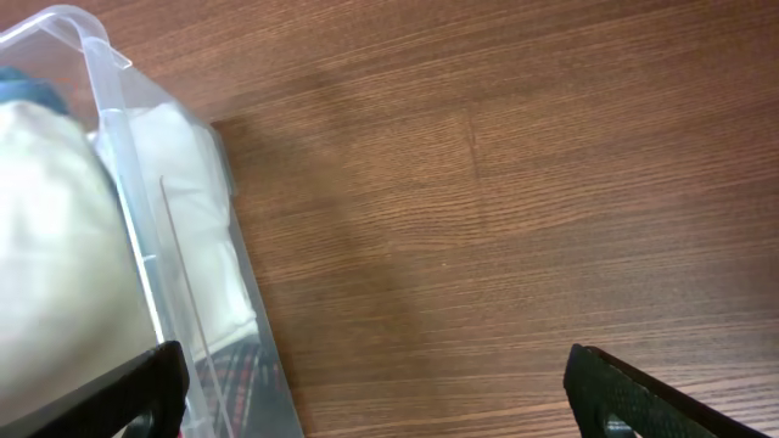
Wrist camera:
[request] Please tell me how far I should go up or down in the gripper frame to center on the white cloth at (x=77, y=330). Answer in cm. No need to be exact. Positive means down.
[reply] 6
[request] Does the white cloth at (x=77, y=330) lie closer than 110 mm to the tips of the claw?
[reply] No
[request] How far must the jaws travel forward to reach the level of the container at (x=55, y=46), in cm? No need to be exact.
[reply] 17
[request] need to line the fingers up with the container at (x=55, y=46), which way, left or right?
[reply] left
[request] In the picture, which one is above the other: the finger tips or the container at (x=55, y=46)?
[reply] The container at (x=55, y=46)
